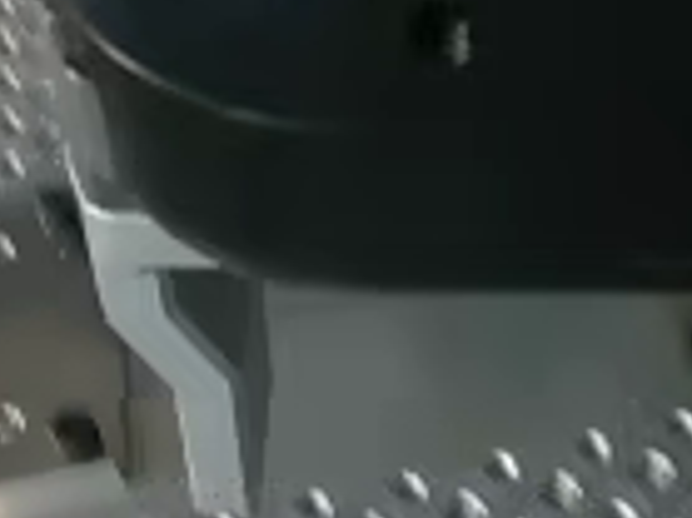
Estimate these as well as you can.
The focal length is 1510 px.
- Taking depth into account, what's the distance between the spot at pixel 7,166 and the spot at pixel 346,430 in centimetres?
- 14.1 cm
- So how far away from us is the spot at pixel 7,166 in this picture in centimetres?
- 41.6 cm
- The spot at pixel 669,336 and the spot at pixel 17,57: which is further from the camera?
- the spot at pixel 17,57
- Can you measure the spot at pixel 609,400 to the spot at pixel 669,336 in centimetres?
- 2.4 cm
- If I drew a straight line from the spot at pixel 17,57 to the spot at pixel 141,400, how long would it be in centimetres?
- 15.1 cm
- Where along the depth axis is the spot at pixel 346,430, counting from the camera in centimetres?
- 32.8 cm
- Say whether the spot at pixel 674,326 is located less than 10 cm from the camera that shot this. Yes or no?
- no
- Can you tell how far the spot at pixel 141,400 is from the camera in centimetres?
- 34.2 cm
